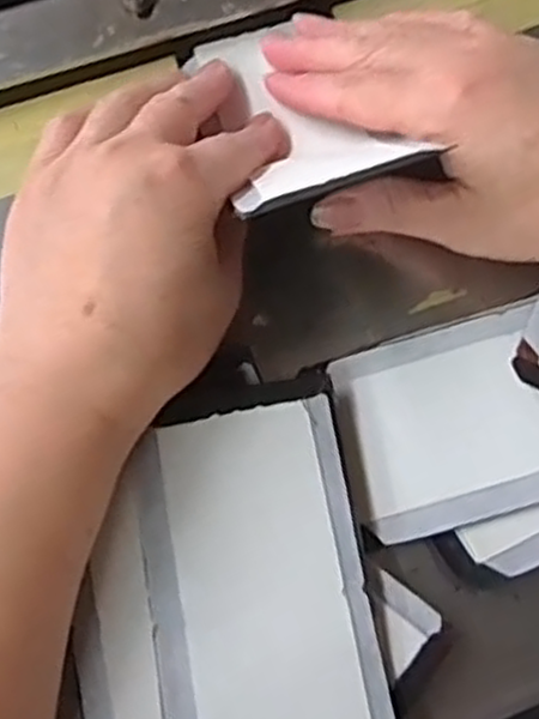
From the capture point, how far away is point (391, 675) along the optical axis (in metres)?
0.28

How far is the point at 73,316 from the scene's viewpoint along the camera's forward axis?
0.870 feet

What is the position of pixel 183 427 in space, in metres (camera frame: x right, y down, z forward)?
(-0.028, 0.023, 0.295)

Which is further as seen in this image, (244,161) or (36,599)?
(244,161)

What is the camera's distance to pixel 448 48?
321 millimetres

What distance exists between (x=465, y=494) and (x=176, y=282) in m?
0.12

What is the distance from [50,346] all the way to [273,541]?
9.3 centimetres

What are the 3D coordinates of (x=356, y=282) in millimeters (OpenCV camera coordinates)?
(33, -29, 336)

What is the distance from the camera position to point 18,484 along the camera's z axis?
245 millimetres

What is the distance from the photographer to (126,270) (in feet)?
0.88

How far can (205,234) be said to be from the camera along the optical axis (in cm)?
28.5

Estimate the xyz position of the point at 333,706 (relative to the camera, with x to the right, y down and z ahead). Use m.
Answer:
(0.020, 0.107, 0.268)

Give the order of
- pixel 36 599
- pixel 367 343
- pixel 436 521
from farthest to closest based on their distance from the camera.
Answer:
1. pixel 367 343
2. pixel 436 521
3. pixel 36 599

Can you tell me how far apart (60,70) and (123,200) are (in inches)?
4.60

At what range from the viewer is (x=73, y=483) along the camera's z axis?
0.25 meters

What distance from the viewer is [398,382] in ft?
1.04

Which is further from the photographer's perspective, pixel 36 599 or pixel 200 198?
pixel 200 198

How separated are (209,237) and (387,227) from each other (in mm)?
80

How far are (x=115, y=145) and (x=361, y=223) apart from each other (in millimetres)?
99

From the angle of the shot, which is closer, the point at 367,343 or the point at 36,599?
the point at 36,599

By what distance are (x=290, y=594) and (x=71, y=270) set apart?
0.402ft

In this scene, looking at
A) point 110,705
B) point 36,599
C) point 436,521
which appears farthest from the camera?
point 436,521

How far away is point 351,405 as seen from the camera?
0.31 m
